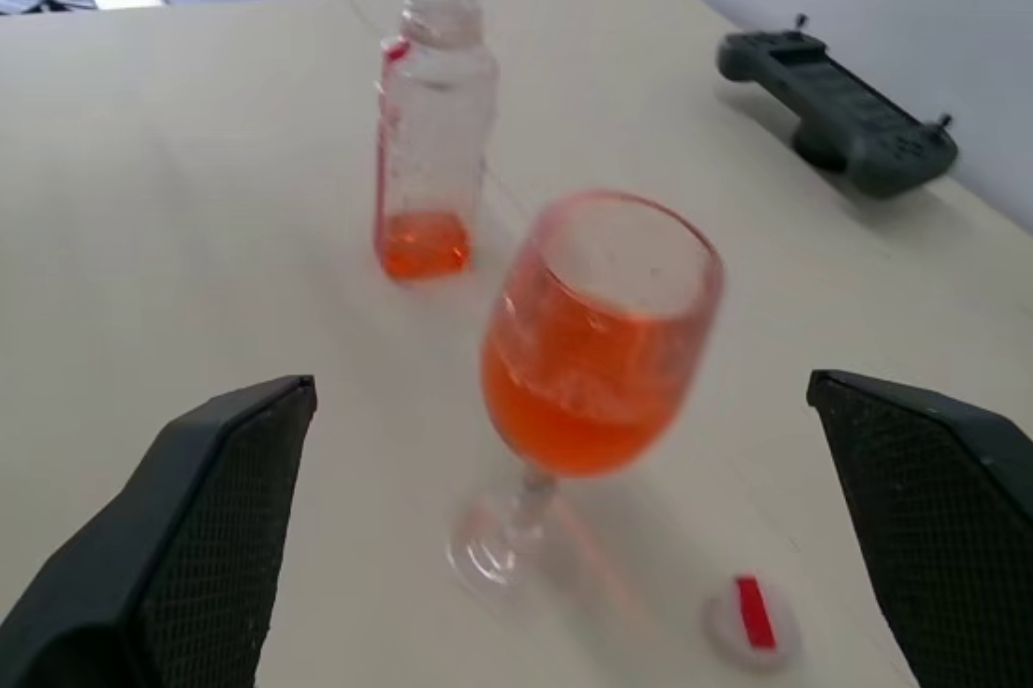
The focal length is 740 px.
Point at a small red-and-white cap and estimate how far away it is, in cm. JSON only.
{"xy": [750, 619], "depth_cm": 30.4}
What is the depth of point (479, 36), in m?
0.349
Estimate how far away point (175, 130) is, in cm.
50.8
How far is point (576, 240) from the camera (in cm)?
22.4
